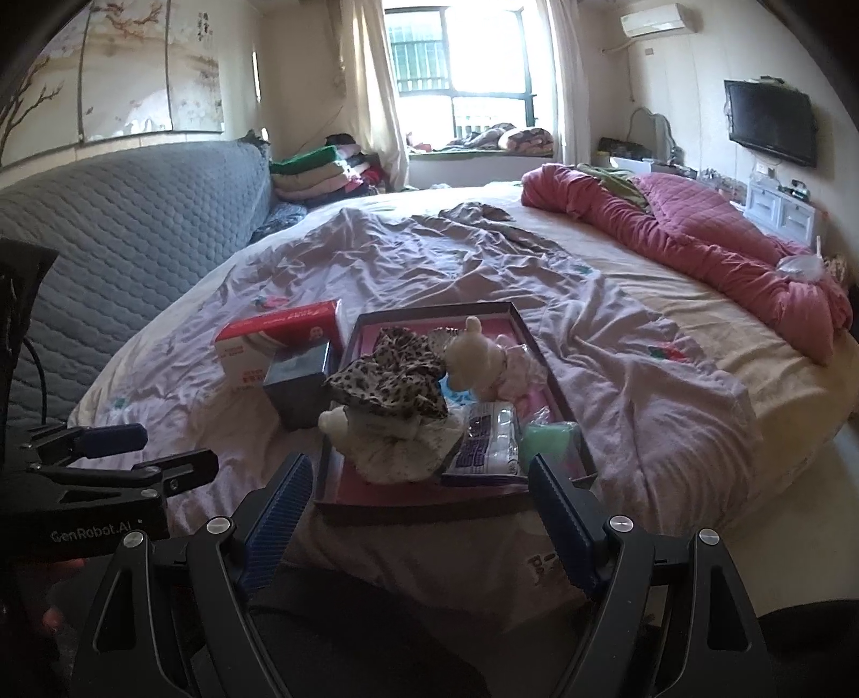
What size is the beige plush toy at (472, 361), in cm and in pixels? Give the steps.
True size ≈ 5.0 cm
Edge pixels: (452, 390), (489, 339)
Apparent size = √((489 - 452)² + (390 - 339)²) = 63 px
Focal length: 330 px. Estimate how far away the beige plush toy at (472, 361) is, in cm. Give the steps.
Depth = focal length × true size / apparent size = 330 × 5.0 / 63 = 26.2 cm
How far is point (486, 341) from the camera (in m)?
0.266
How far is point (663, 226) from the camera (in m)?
0.646
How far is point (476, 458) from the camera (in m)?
0.225
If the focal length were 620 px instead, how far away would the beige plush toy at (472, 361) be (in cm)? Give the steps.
Depth = focal length × true size / apparent size = 620 × 5.0 / 63 = 49.2 cm
